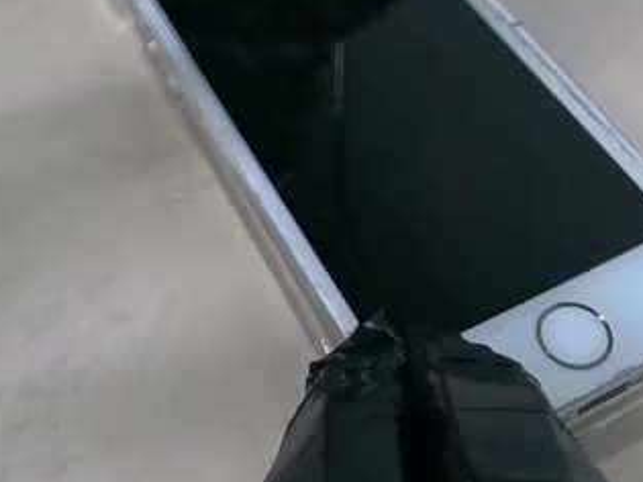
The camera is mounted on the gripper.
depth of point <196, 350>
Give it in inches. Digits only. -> 4.7
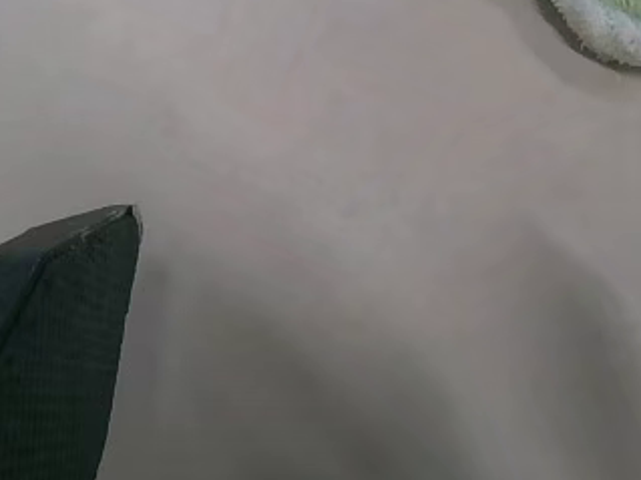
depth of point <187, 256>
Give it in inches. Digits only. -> 4.8
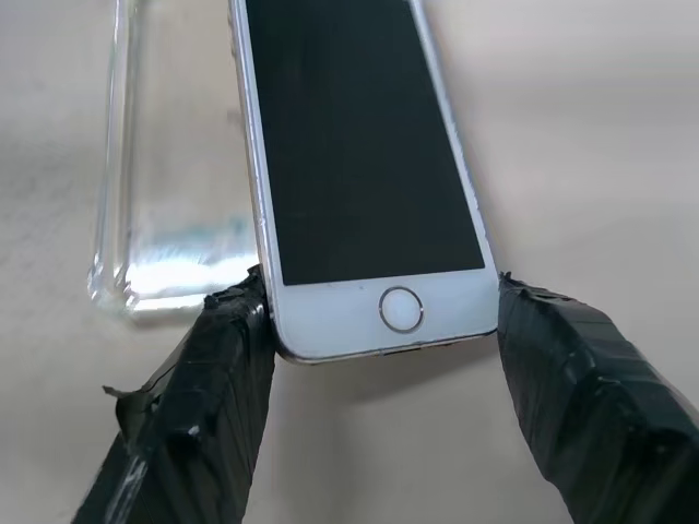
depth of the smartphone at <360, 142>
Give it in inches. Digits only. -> 4.3
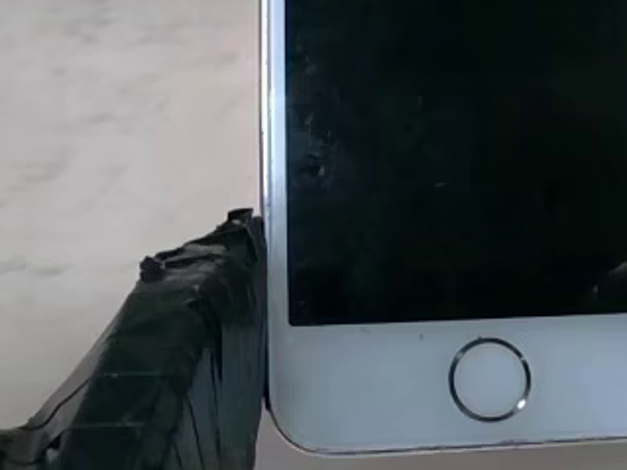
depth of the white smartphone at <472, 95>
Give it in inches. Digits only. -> 4.0
